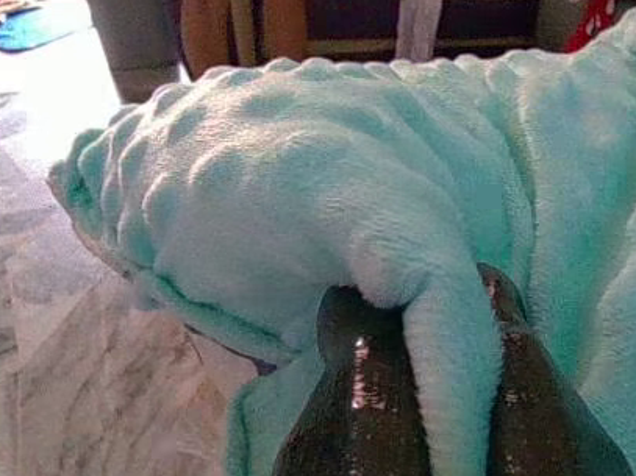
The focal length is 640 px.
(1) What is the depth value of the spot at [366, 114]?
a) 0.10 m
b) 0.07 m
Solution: a
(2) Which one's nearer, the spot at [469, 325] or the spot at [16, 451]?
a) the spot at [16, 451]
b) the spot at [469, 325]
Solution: b
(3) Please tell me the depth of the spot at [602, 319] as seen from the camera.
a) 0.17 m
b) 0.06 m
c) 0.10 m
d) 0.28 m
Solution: c
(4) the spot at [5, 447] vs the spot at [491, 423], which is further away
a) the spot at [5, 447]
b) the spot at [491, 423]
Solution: a
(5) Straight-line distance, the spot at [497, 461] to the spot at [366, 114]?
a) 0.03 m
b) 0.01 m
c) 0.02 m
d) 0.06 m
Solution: d
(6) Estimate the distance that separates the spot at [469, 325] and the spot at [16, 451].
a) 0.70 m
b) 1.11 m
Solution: b
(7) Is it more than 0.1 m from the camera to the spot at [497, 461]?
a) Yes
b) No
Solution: b
